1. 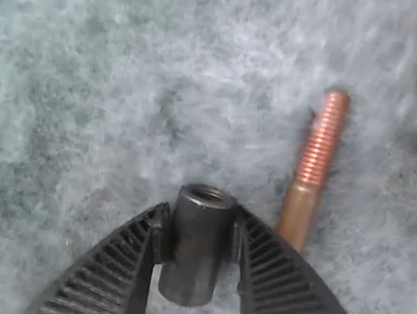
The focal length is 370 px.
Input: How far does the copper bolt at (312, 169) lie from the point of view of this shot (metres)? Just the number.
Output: 0.112
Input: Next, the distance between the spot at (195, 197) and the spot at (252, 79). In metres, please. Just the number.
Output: 0.040
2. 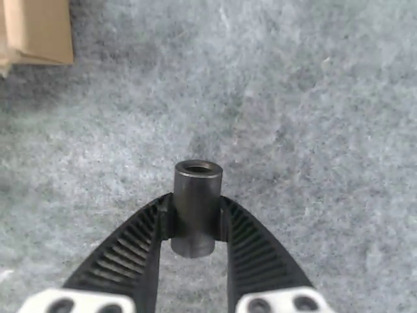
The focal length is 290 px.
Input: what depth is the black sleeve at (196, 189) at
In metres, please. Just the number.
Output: 0.110
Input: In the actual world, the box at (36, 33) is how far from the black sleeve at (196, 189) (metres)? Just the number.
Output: 0.078
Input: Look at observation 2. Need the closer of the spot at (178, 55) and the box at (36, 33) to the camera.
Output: box at (36, 33)
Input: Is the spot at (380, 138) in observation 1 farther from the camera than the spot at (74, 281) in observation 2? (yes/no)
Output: Yes
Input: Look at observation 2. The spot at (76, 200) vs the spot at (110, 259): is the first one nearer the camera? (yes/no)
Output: No
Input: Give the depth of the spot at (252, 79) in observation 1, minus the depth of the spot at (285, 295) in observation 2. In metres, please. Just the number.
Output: 0.037
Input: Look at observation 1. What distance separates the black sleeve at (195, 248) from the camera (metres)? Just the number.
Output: 0.113
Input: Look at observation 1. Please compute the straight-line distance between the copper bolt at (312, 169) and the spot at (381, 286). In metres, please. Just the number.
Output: 0.047
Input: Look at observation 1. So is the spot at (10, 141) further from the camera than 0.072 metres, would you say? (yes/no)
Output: Yes
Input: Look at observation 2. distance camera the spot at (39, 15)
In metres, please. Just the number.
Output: 0.103
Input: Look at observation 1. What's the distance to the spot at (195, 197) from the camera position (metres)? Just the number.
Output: 0.111
